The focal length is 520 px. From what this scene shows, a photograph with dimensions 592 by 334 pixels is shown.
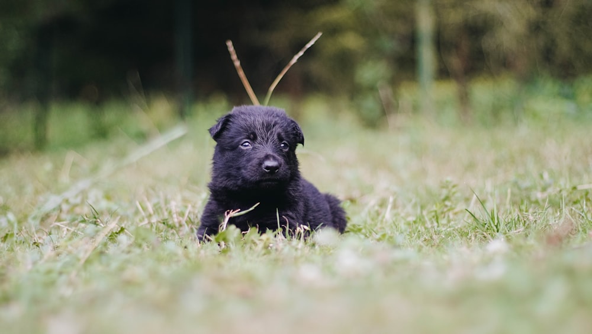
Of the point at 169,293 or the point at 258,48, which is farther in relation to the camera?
the point at 258,48

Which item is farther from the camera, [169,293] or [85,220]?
[85,220]

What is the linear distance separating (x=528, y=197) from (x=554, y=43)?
17.5ft

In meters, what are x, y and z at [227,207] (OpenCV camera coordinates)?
(-0.41, 0.24, 3.10)

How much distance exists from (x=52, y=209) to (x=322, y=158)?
6.43 feet

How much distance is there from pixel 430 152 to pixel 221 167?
336 centimetres

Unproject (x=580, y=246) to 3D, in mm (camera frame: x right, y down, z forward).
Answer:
(1115, 311, 2035)

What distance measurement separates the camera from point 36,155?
7.37 meters

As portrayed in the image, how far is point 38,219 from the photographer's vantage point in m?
3.47

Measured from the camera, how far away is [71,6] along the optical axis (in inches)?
359

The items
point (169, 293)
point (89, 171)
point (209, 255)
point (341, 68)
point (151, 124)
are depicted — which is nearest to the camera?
point (169, 293)

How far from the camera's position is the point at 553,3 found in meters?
7.76

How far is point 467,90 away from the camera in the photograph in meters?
8.47

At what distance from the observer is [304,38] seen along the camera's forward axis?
925 centimetres

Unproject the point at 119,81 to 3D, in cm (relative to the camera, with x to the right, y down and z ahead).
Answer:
(-360, -174, 1062)

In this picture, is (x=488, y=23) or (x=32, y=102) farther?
(x=32, y=102)

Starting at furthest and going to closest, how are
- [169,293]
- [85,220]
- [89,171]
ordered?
[89,171]
[85,220]
[169,293]

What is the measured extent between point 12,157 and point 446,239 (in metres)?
6.61

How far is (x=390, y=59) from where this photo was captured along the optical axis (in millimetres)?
8930

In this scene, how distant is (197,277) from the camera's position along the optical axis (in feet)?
5.84

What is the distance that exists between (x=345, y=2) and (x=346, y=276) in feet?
25.5

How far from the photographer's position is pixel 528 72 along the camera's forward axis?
7957mm

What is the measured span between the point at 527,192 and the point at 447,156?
78.1 inches
